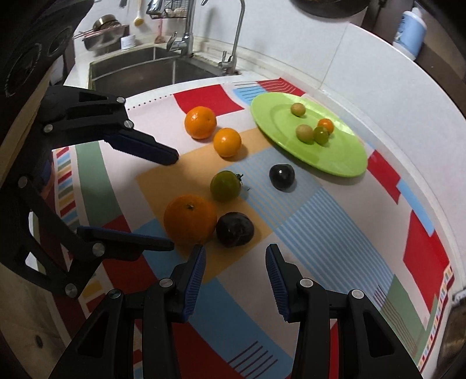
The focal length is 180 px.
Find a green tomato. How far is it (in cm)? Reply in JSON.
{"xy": [225, 184], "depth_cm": 15.3}
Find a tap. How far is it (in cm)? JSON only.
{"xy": [229, 65], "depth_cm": 36.9}
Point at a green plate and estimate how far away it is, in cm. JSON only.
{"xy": [342, 157], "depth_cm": 23.9}
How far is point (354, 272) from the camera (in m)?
0.151
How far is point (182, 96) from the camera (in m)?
0.245
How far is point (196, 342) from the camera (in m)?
0.100
